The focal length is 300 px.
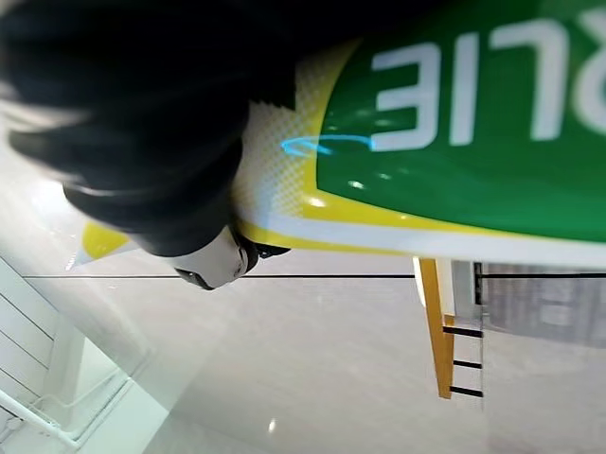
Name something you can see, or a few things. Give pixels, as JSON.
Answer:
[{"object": "tube", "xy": [454, 141]}]

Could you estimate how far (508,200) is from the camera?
0.069 m

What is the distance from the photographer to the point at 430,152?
7.3 cm

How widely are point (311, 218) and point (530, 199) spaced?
52 mm

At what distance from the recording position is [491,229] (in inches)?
2.80

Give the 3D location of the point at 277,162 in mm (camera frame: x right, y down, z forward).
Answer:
(-3, -23, 85)

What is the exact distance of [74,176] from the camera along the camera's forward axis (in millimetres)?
62

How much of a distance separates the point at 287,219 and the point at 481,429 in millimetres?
837

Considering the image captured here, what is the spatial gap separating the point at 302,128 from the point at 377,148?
0.022 m

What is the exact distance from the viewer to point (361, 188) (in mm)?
78

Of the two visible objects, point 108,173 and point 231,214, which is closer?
point 108,173

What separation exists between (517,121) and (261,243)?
78mm

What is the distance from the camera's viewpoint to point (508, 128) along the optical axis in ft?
0.208

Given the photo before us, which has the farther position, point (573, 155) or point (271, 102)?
point (271, 102)

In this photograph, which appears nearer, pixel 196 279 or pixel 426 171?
pixel 426 171

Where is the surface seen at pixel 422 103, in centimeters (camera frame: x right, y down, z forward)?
(3.2, -3.3, 7.1)

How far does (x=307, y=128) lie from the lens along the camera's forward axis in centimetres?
8.4

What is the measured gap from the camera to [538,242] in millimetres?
69
